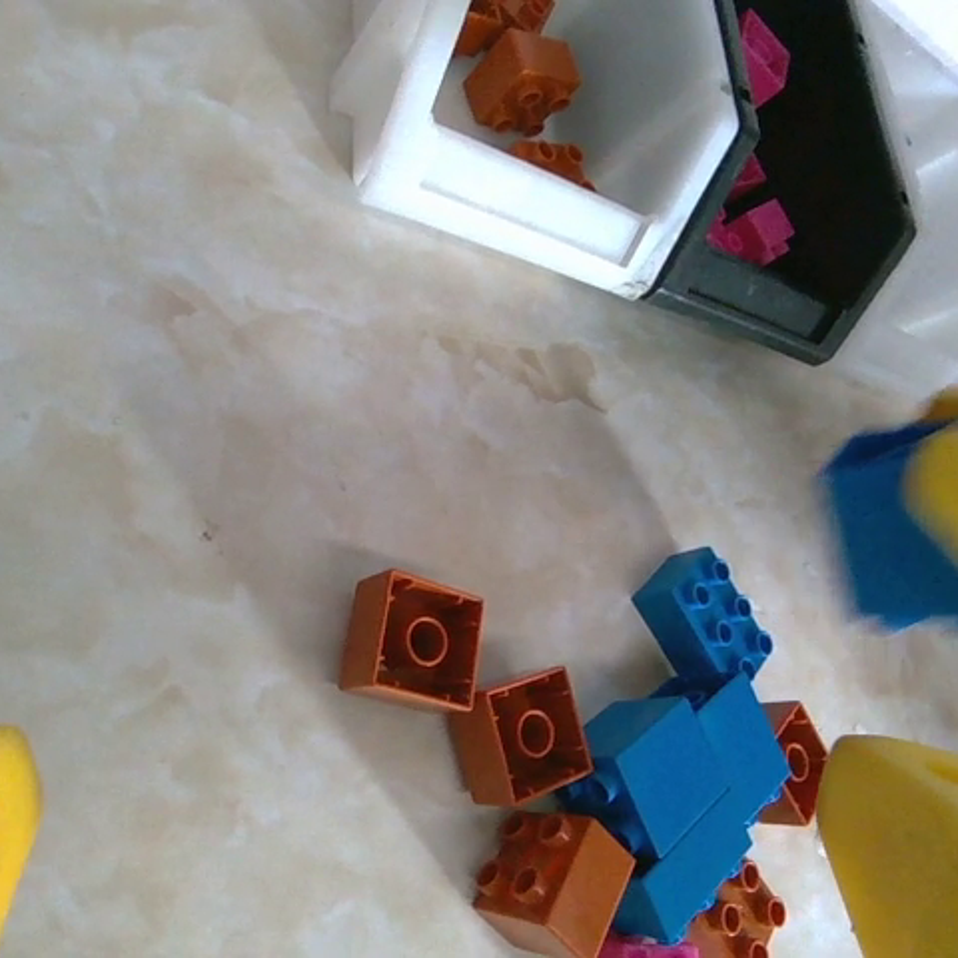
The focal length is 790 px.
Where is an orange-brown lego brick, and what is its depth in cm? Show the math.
Pixel: (525, 80)
Edges: (489, 125), (560, 41)
Size in pixels = sqrt((560 - 489)**2 + (125 - 41)**2) = 110 px
Physical size ~ 4.1 cm
Distance from the camera = focal length * physical size / size in pixels = 790 * 4.1 / 110 = 29.4 cm
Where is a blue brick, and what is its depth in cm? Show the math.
Pixel: (689, 603)
Edges: (663, 647), (744, 597)
Size in pixels = sqrt((744 - 663)**2 + (647 - 597)**2) = 95 px
Physical size ~ 3.5 cm
Distance from the camera = focal length * physical size / size in pixels = 790 * 3.5 / 95 = 29.1 cm
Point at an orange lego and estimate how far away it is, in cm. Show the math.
Pixel: (410, 653)
Edges: (350, 627), (477, 653)
Size in pixels = sqrt((477 - 350)**2 + (653 - 627)**2) = 130 px
Physical size ~ 3.6 cm
Distance from the camera = focal length * physical size / size in pixels = 790 * 3.6 / 130 = 21.9 cm
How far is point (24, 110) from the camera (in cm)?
21.5
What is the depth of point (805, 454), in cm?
38.4
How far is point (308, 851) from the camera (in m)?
0.200
